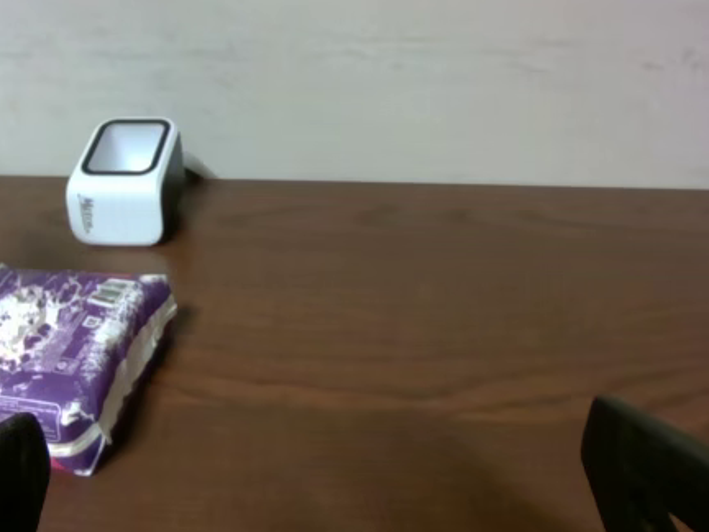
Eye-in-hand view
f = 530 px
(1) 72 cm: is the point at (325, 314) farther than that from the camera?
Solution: no
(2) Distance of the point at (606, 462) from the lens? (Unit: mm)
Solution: 93 mm
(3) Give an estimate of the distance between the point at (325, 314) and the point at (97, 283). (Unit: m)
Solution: 0.161 m
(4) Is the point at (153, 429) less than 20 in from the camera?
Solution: yes
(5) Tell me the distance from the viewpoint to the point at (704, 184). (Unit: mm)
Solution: 603 mm
